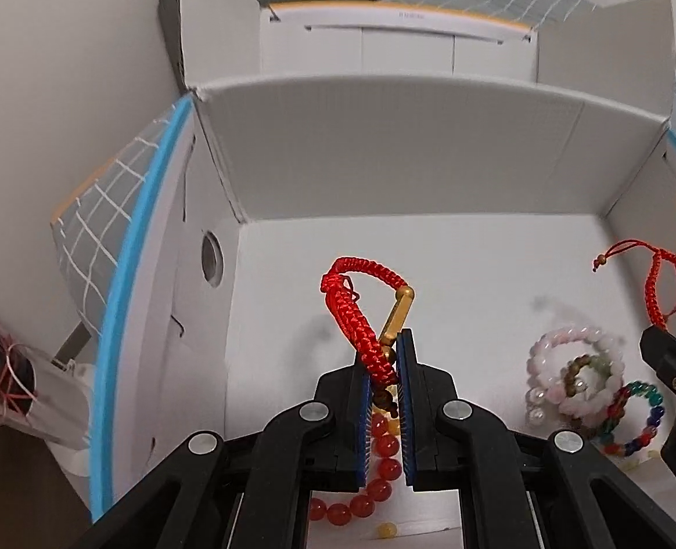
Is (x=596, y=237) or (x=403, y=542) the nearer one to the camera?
(x=403, y=542)

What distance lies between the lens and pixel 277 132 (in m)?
0.196

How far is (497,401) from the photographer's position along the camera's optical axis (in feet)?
0.638

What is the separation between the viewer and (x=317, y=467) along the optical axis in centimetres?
6.4

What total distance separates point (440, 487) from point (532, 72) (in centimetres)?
46.8

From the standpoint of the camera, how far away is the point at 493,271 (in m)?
0.240

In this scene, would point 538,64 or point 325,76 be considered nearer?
point 325,76

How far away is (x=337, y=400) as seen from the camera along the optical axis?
85 mm

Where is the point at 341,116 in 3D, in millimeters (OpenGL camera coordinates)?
(0, 89, -188)

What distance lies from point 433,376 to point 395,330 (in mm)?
35

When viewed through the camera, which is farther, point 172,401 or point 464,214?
point 464,214

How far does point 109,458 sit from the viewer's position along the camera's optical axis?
0.087m

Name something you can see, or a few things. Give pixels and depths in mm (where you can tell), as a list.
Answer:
- red braided bracelet (353, 310)
- white box (414, 151): 211 mm

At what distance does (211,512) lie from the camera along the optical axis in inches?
2.07

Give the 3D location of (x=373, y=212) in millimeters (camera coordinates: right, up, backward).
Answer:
(26, 46, -264)

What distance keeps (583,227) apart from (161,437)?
1.098 feet

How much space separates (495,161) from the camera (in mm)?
216

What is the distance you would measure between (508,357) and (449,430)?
0.541 feet
